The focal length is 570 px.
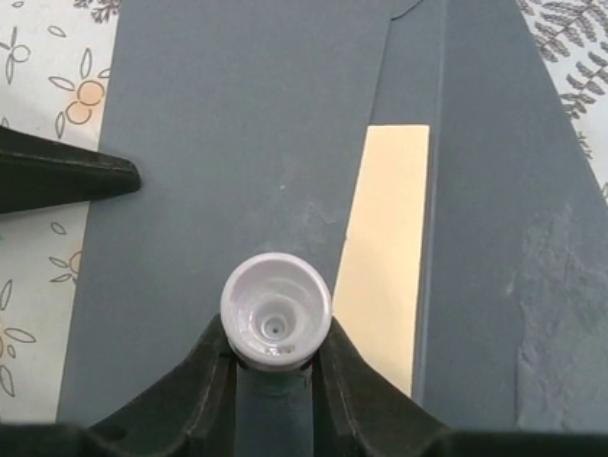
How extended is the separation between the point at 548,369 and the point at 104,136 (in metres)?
0.152

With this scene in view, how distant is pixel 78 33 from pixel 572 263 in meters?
0.175

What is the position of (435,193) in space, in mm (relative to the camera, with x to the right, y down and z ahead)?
(40, -11, 175)

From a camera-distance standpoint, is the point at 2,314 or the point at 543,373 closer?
the point at 543,373

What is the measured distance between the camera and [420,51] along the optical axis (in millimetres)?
186

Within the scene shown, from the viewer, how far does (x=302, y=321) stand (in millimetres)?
99

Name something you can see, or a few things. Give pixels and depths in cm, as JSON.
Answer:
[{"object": "letter", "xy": [387, 250], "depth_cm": 17.2}, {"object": "envelope", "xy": [240, 120], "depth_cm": 18.5}, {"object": "glue stick", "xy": [276, 313], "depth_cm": 10.1}]

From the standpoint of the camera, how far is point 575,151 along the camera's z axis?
170mm

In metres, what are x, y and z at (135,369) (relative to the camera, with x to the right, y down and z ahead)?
(-0.052, 0.043, 0.171)

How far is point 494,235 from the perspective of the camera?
0.563 ft

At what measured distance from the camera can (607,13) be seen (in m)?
0.185

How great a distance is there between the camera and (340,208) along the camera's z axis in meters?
0.176

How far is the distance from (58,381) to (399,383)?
10.5 centimetres

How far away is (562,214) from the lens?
159mm

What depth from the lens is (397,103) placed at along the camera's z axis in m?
0.183

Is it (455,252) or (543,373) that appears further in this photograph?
(455,252)

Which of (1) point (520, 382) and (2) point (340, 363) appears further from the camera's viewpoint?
(1) point (520, 382)

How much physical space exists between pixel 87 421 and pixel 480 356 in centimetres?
12.0
